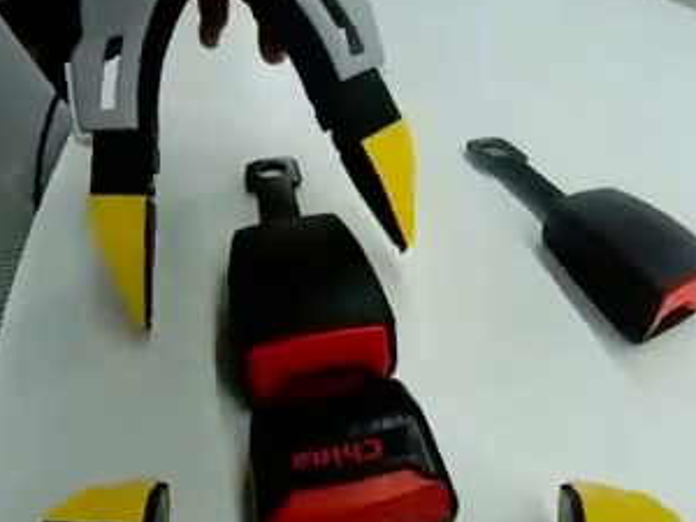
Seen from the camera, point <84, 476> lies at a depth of 0.14 metres.
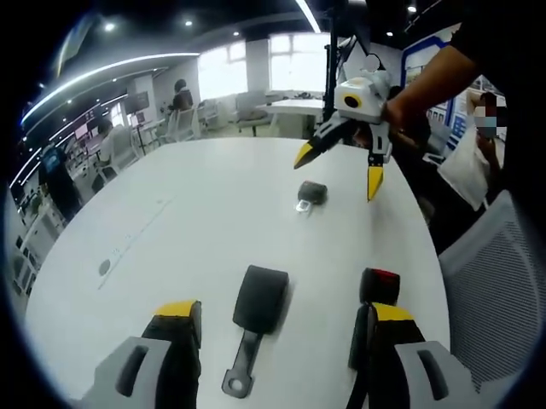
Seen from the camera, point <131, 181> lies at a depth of 0.52 metres.
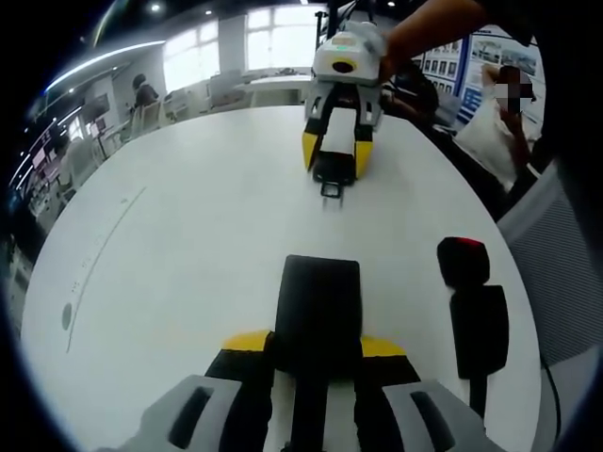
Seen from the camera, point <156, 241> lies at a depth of 0.17 metres.
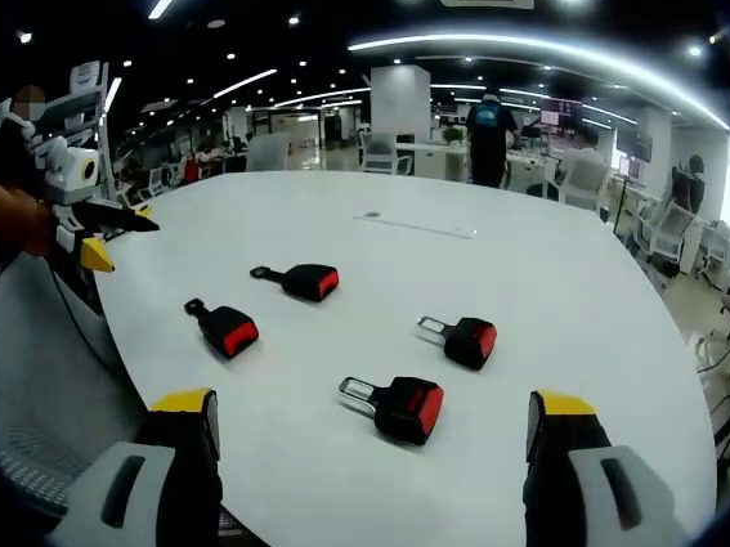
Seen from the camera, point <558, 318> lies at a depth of 0.30 metres.
